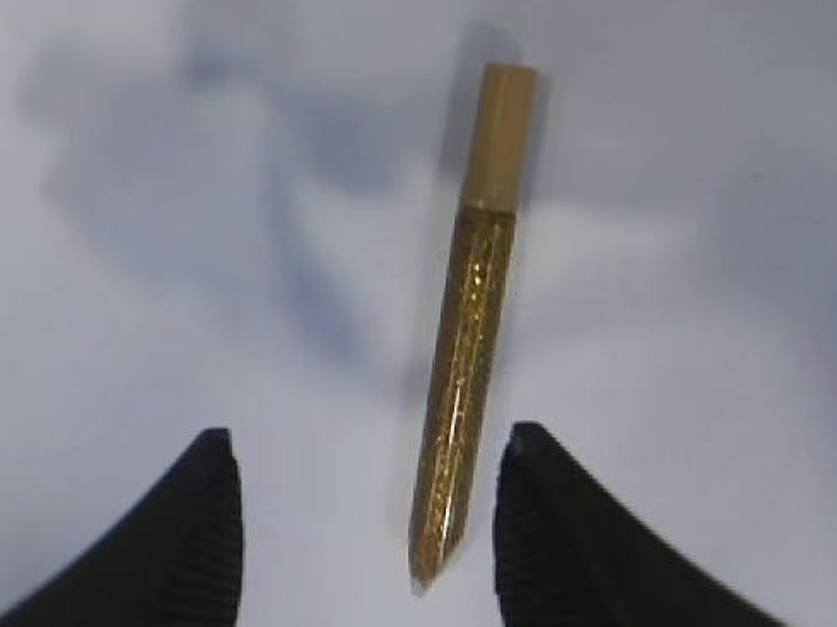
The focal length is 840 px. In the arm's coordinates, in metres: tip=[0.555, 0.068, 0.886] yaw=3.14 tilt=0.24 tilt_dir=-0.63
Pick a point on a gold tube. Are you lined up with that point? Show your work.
Gold tube: at (479, 245)
Going straight down, the gripper lands at: (429, 272)
Gap right in the picture ≈ 0.013 m
Gap up in the picture ≈ 0.010 m
Picture right, in the arm's axes = (cos(yaw), sin(yaw)) = (cos(3.14), sin(3.14)) = (-1.000, 0.002)
Picture up, in the arm's axes = (-sin(yaw), cos(yaw)) = (-0.002, -1.000)
Move = gap right × picture right + gap up × picture up = 0.013 × (-1.000, 0.002) + 0.010 × (-0.002, -1.000) = (-0.013, -0.010) m
Goal = tip + move = (0.555, 0.068) + (-0.013, -0.010) = (0.542, 0.058) m
Distance to move = √((-0.013)² + (-0.010)²) = 0.016 m
Lined up (within 0.02 m)? 0.016 < 0.02, so yes
